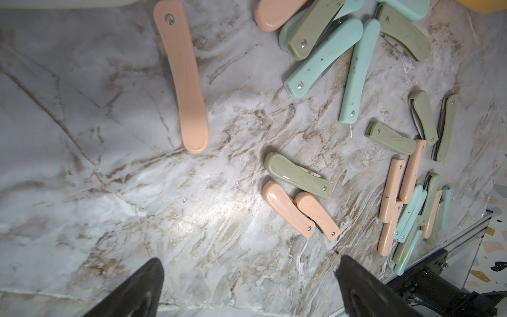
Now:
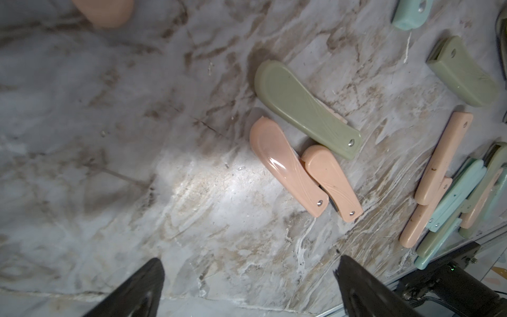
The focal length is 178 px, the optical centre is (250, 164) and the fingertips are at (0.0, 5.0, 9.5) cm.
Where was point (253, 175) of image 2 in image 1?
[265, 214]
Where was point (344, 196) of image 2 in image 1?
[325, 222]
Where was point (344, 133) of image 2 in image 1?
[319, 183]
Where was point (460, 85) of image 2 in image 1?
[389, 146]
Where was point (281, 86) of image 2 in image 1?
[279, 165]
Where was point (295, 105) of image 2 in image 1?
[288, 173]
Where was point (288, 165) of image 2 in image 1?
[286, 207]
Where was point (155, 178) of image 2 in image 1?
[208, 222]
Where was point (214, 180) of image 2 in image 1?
[241, 219]
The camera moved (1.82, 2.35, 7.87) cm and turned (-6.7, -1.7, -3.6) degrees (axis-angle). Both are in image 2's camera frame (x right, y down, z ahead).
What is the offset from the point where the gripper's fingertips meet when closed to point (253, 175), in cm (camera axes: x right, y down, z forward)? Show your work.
In image 1: (265, 214)
Lens distortion: small, but non-square pixels can throw off triangulation
Depth ~ 13.1 cm
Right of the camera = (x - centre x) * depth / focal length = (253 - 250) * 13.1 / 178 = 0.2 cm
Down from the camera = (y - centre y) * depth / focal length = (175 - 164) * 13.1 / 178 = 0.8 cm
From the fingertips = (right, down, depth) - fingertips = (0.2, 0.8, 13.1) - (0.0, 5.0, 9.5) = (0.2, -4.2, 3.6) cm
If I closed now, would that point be between the fingertips? no
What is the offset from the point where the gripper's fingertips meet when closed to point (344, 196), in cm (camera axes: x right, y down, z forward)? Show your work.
In image 1: (325, 222)
Lens distortion: small
Corrected for the turn = (325, 222) rotated by (6.7, 1.7, 3.6) degrees = (326, 205)
Shift in x = 326 - 344 = -18 px
Pixels from centre = 326 - 250 = 76 px
Depth = (focal length * move right - pixels from centre * move ahead) / shift = (178 * 1.82 - 76 * 7.87) / (-18) = (323.96 - 598.12) / (-18) = -274.16 / (-18) = 15.2 cm
Right of the camera ~ 8.0 cm
Down from the camera ~ 2.5 cm
From the fingertips = (right, down, depth) - fingertips = (8.0, 2.5, 15.2) - (0.0, 5.0, 9.5) = (8.0, -2.5, 5.7) cm
If I closed now, would that point be between the fingertips? no
